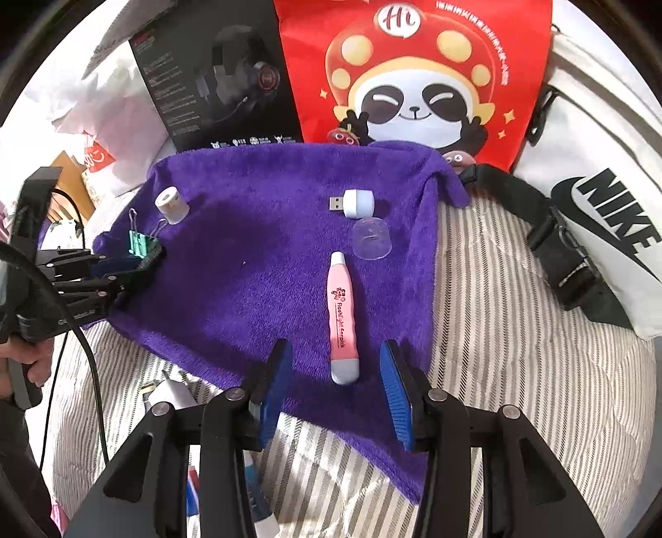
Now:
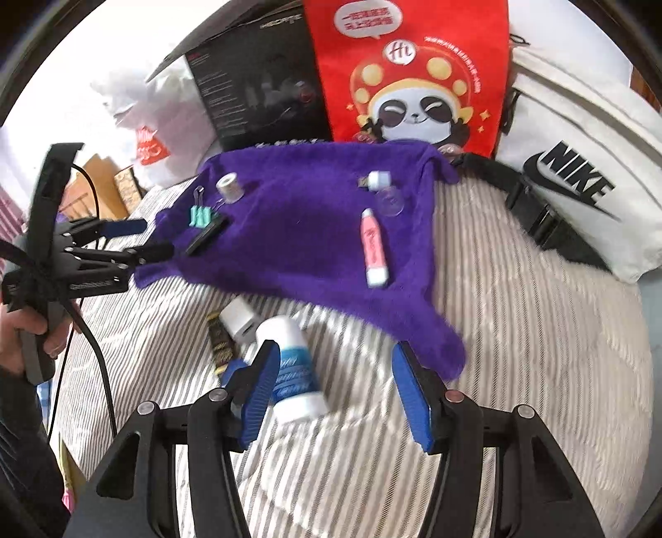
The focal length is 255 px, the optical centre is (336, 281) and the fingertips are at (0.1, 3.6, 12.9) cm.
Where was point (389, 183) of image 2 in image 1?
[372, 209]
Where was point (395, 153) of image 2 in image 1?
[384, 161]
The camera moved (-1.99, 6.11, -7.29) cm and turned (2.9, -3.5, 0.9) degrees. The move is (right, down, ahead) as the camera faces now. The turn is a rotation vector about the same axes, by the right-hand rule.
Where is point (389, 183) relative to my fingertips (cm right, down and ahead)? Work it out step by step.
In image 1: (372, 209)
Lens distortion: too large to triangulate
Depth ~ 26.1 cm
Right of the camera ~ 5.8 cm
Down from the camera ~ -10.7 cm
From the fingertips = (right, down, depth) - fingertips = (5.8, -10.7, 26.1) - (0.1, 3.6, 12.9) = (5.7, -14.3, 13.2) cm
Between the fingers? no
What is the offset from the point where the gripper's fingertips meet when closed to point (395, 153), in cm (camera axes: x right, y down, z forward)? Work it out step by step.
In image 1: (384, 161)
Lens distortion: too large to triangulate
Depth ~ 27.5 cm
Right of the camera ~ 7.1 cm
Down from the camera ~ -15.4 cm
From the fingertips = (right, down, depth) - fingertips = (7.1, -15.4, 27.5) - (0.1, 3.6, 12.9) = (7.0, -19.0, 14.6) cm
Between the fingers? no
